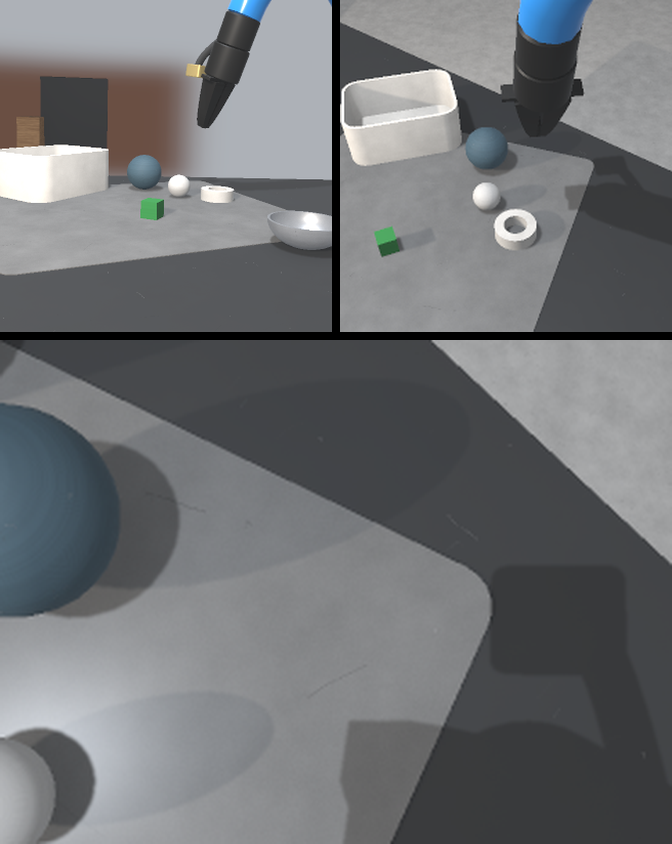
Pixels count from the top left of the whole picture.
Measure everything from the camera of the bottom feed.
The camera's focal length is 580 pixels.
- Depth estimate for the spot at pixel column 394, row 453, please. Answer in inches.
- roughly 9.3 in
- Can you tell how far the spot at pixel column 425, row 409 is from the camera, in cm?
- roughly 24.1 cm
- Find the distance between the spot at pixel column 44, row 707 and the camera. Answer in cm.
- roughly 19.8 cm
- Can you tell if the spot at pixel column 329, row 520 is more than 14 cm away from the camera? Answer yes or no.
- yes
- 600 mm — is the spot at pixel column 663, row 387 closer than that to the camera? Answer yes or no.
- no
